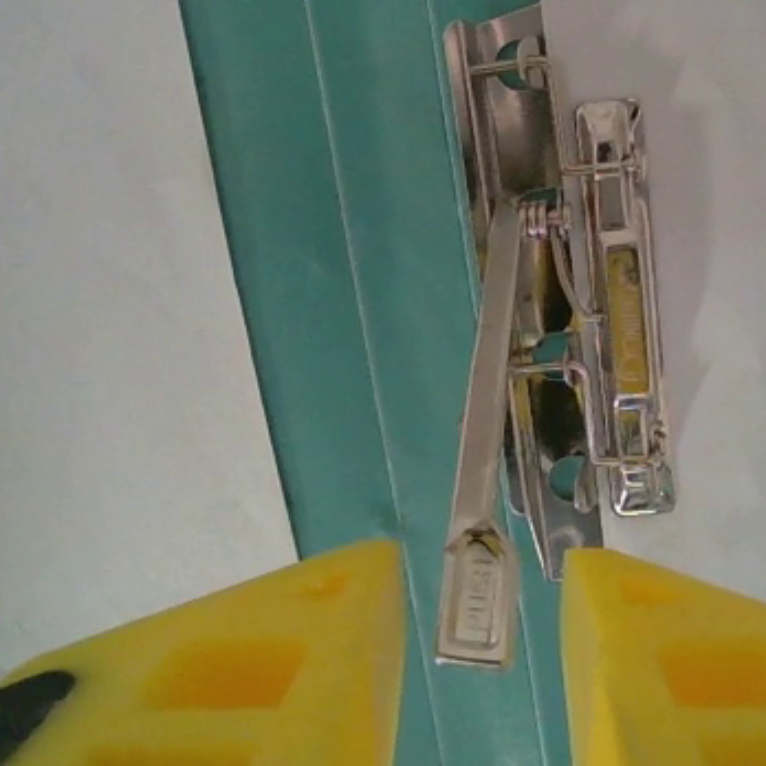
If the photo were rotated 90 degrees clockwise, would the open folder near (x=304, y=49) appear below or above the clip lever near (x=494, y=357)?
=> above
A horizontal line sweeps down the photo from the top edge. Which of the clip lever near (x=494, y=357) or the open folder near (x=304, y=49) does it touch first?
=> the open folder
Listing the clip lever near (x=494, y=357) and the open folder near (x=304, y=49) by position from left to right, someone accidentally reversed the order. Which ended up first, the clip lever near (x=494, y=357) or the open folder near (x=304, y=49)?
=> the clip lever
